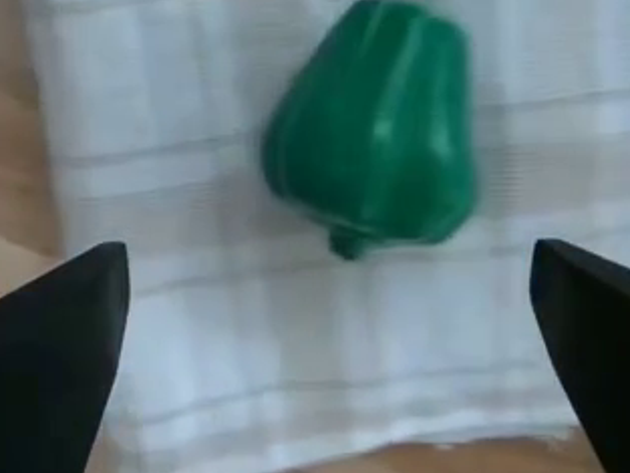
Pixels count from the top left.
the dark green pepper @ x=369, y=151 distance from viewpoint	5.6 in
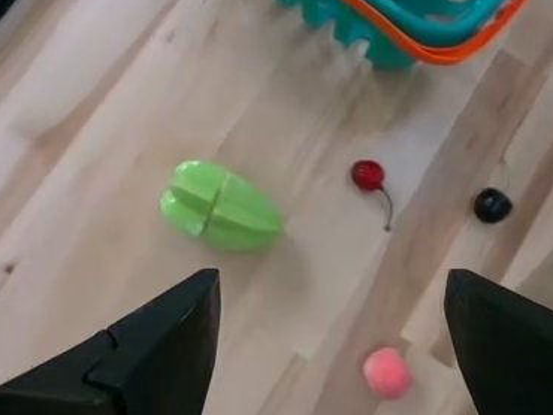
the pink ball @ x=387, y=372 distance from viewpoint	12.4 in
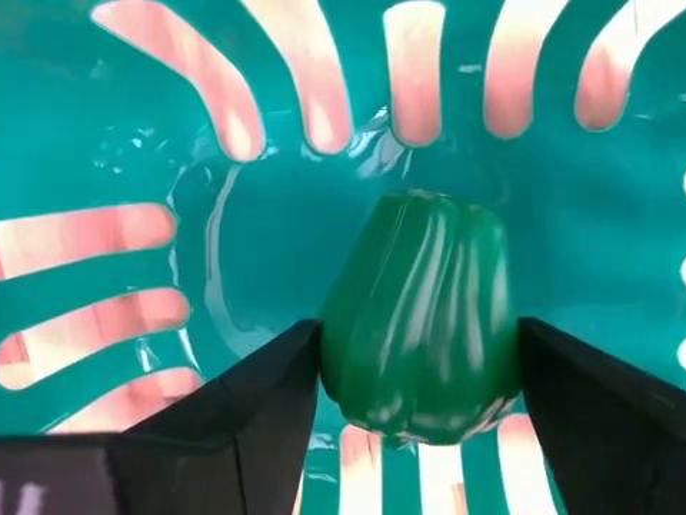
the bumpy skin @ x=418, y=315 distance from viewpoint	3.6 in
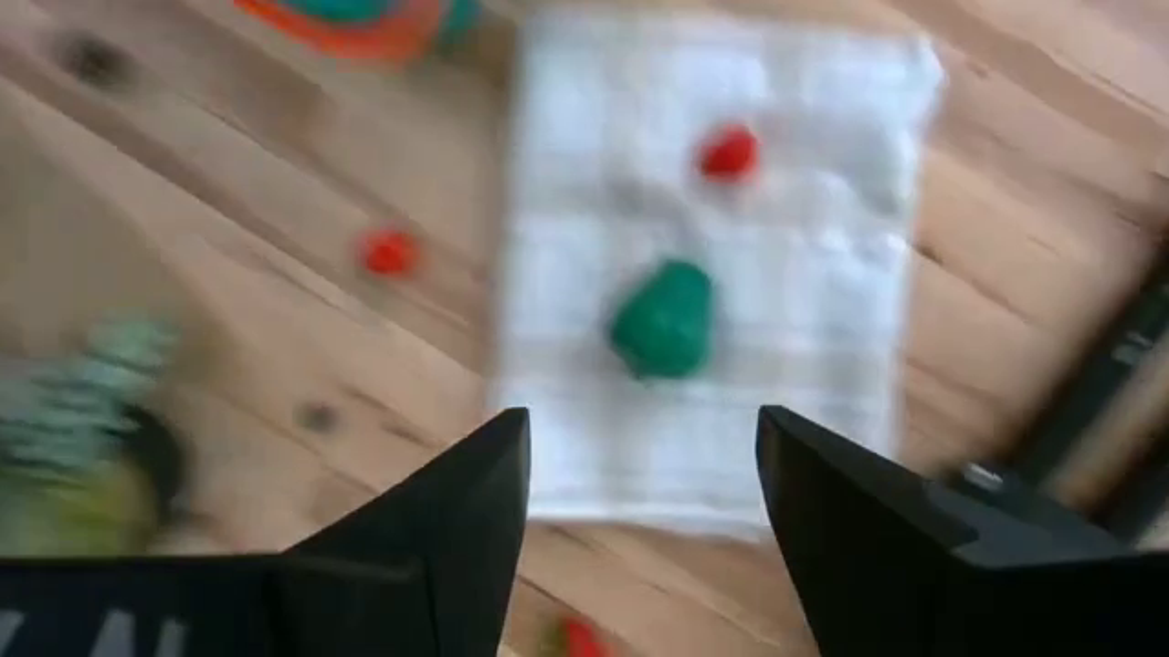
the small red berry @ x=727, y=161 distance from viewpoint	10.7 in
